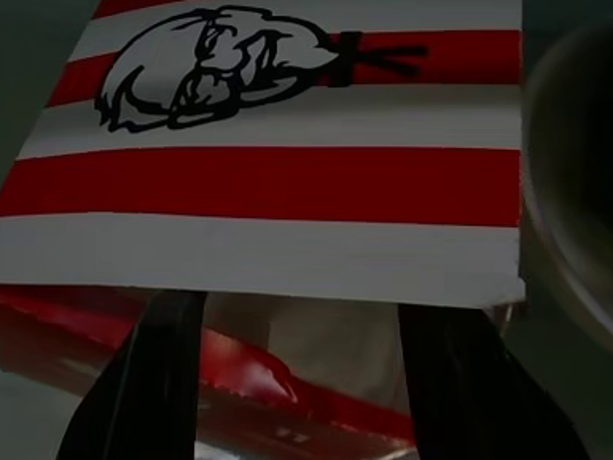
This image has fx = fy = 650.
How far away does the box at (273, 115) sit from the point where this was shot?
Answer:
4.6 inches.
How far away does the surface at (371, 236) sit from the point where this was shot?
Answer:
3.9 inches.
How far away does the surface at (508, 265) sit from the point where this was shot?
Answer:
3.6 inches.
